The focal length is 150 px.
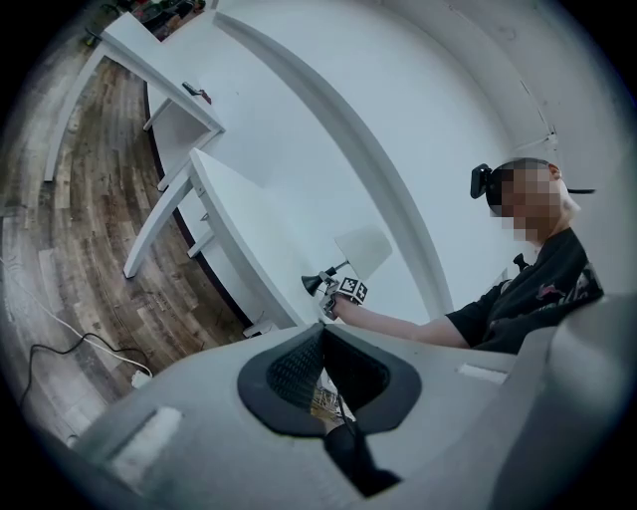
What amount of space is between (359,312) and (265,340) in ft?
1.403

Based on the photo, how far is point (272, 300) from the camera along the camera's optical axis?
400 millimetres

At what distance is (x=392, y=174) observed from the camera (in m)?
0.790

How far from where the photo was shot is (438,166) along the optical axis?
733 mm

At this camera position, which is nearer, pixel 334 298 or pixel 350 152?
pixel 334 298

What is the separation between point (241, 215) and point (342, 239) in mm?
353

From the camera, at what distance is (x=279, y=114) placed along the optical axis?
813 millimetres

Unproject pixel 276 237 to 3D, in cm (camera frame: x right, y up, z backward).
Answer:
(-18.6, 5.0, -61.2)

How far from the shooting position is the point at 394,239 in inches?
36.92

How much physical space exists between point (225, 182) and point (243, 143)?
0.700m

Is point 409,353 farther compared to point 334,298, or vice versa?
point 334,298

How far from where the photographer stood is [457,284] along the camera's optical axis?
2.750 ft

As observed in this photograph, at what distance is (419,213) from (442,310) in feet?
2.929

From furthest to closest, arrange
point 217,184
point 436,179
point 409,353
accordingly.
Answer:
point 436,179 → point 217,184 → point 409,353

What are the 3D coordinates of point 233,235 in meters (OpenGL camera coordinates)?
(-0.225, 0.036, -0.355)

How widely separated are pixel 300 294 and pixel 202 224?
0.945 m

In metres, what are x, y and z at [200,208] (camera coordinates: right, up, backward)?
(-0.864, 0.294, -0.894)

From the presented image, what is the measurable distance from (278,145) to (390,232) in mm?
931

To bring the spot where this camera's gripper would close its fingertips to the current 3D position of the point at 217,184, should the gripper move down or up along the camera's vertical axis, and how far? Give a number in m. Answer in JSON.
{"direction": "up", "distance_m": 0.239}

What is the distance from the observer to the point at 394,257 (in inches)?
37.50

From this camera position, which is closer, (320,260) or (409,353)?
(409,353)

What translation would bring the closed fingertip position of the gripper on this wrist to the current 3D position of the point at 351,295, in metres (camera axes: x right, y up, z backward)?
(0.093, -0.097, -0.367)

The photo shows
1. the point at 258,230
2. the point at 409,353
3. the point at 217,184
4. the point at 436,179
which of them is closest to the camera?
the point at 409,353

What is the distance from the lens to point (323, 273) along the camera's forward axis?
23.31 inches

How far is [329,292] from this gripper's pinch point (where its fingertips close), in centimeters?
42.2

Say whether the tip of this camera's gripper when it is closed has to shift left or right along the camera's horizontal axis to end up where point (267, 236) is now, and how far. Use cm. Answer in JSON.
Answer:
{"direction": "left", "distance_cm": 20.2}

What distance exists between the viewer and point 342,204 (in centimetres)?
91.5
